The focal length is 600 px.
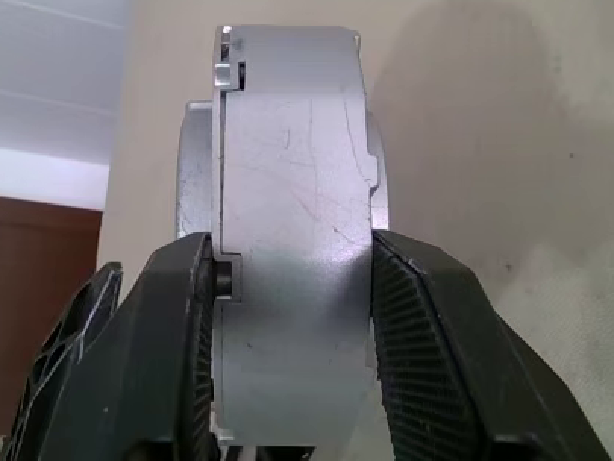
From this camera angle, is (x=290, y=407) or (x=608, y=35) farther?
(x=608, y=35)

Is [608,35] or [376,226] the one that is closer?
[376,226]

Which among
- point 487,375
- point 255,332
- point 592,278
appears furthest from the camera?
point 592,278

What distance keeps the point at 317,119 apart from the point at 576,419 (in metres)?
0.057

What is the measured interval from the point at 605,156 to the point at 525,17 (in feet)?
0.168

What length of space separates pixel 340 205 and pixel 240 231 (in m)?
0.017

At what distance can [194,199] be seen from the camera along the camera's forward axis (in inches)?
4.27

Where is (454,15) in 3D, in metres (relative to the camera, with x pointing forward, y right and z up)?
(0.200, 0.048, 0.071)

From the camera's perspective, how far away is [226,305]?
9.5cm

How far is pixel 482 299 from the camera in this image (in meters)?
0.077

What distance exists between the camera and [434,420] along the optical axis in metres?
0.074

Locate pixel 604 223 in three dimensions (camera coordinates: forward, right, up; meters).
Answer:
(0.144, 0.067, 0.002)

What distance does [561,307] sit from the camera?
0.495 feet

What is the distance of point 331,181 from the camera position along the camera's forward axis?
9.8 cm

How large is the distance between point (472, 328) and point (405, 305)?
0.011 metres

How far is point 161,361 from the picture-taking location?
6.4 centimetres

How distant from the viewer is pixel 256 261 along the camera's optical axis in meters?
0.095

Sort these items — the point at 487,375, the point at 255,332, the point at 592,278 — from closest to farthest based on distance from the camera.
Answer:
the point at 487,375 < the point at 255,332 < the point at 592,278

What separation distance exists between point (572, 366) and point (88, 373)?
0.118 meters

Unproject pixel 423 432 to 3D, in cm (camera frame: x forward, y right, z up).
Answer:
(7.7, 1.4, -2.5)

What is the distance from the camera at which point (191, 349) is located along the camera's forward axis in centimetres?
6.7

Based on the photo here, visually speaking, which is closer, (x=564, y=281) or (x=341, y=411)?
(x=341, y=411)
